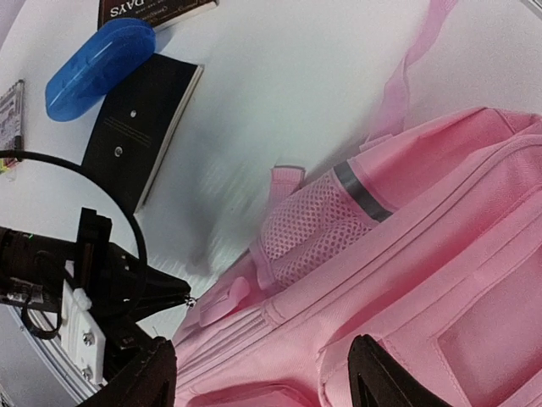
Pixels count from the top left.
1. Which lies at a shorter distance from the camera: the point at (x=384, y=69) or the point at (x=149, y=156)? Reply in plain English.
Going with the point at (x=384, y=69).
2. what is distance of the point at (x=237, y=256) to the camera
Reply in plain English.
Estimated at 25.8 centimeters.
3. What is the depth value of the point at (x=153, y=285)? Reply in plain English.
Somewhere near 21.3 centimeters.
4. What depth does the camera see the point at (x=229, y=376) at? Reply in plain English.
16.2 centimeters.
5. The point at (x=414, y=97) farther than the point at (x=404, y=382) by? Reply in plain English.
It's 14.6 centimeters deeper.
6. Based on this photo, what's the distance between the point at (x=414, y=97) and the point at (x=384, y=69)? Reply in plain English.
~3.5 centimeters
